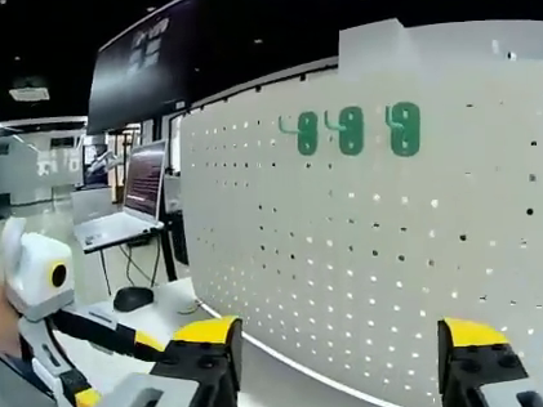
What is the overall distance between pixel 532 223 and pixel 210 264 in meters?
0.454

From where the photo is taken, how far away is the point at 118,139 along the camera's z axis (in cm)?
399.2

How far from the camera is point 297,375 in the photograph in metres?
0.328

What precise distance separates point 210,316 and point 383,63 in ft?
8.988

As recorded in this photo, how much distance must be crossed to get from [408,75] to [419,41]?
2848 millimetres

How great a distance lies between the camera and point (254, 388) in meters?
0.307

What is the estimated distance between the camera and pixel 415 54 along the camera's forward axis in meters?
2.197

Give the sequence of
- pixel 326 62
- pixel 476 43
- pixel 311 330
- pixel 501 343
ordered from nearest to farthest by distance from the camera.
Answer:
pixel 501 343, pixel 311 330, pixel 476 43, pixel 326 62

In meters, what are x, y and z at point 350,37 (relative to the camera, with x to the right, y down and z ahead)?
(0.781, -1.847, 2.531)

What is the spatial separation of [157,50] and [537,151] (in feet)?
2.752

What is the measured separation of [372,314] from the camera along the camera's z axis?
243mm

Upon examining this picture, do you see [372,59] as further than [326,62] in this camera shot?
No

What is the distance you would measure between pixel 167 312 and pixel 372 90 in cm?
53.4

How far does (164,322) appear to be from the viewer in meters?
0.469

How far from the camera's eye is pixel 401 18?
86.26 inches

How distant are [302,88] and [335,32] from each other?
10.513 feet

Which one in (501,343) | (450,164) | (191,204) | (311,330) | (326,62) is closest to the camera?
(501,343)

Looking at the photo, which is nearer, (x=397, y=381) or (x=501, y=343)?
(x=501, y=343)

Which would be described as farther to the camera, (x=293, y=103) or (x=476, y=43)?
(x=476, y=43)

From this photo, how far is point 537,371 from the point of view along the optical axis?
0.117 meters

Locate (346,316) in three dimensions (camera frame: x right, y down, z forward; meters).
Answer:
(0.075, 0.122, 0.266)

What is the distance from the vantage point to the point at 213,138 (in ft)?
1.331

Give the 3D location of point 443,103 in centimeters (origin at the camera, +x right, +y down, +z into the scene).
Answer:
(12.8, -7.8, 16.8)
